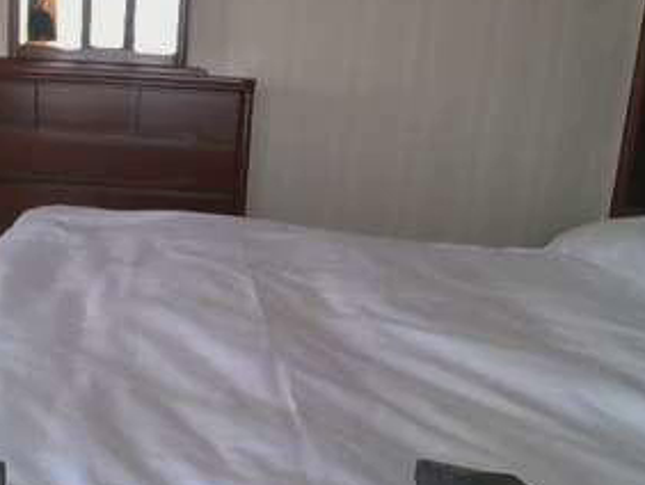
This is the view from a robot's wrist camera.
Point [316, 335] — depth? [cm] Looks like 105.1 cm.
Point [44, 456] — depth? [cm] Looks like 65.7 cm.
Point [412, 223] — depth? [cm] Looks like 384.0 cm.
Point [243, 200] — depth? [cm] Looks like 324.3 cm.
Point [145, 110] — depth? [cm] Looks like 310.5 cm.
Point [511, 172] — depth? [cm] Looks like 387.1 cm.
